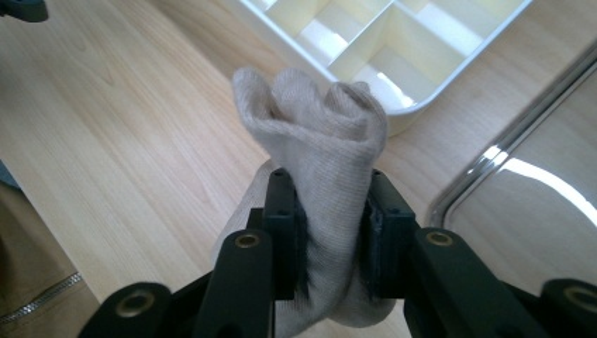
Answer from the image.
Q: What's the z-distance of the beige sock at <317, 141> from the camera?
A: 7.7 centimeters
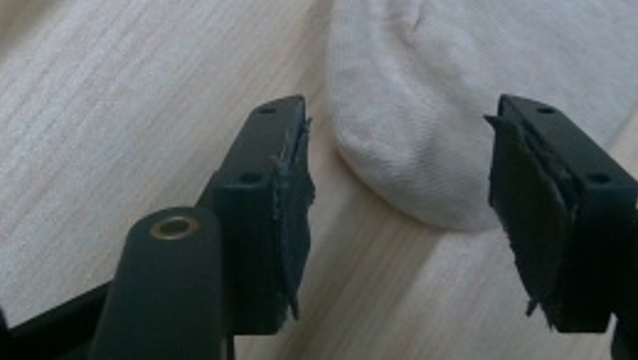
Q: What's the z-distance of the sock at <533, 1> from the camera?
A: 13.5 centimeters
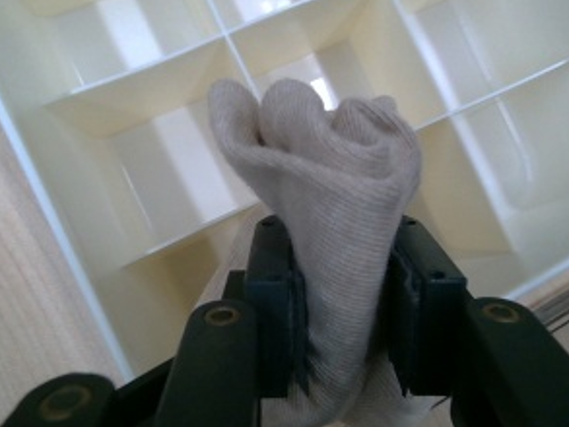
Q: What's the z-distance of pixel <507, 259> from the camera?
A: 15.4 centimeters
